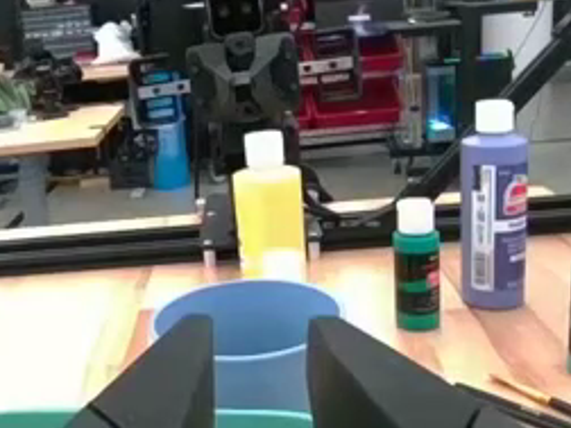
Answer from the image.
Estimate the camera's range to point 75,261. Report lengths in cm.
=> Approximately 73.4 centimeters
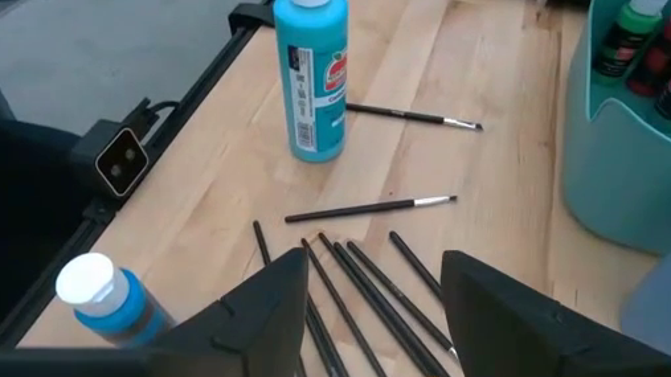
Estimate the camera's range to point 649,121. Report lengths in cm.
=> Approximately 40.1 centimeters
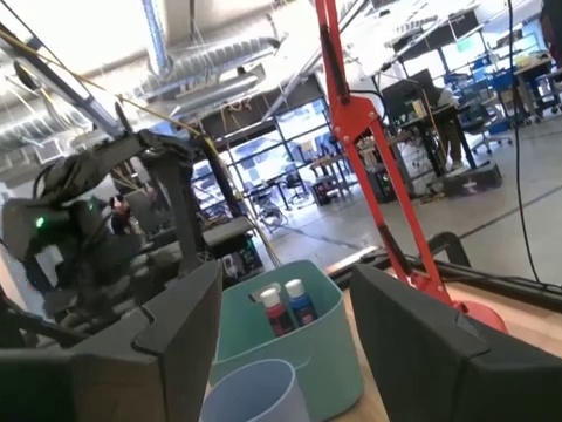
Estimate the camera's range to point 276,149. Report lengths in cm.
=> Approximately 580.7 centimeters
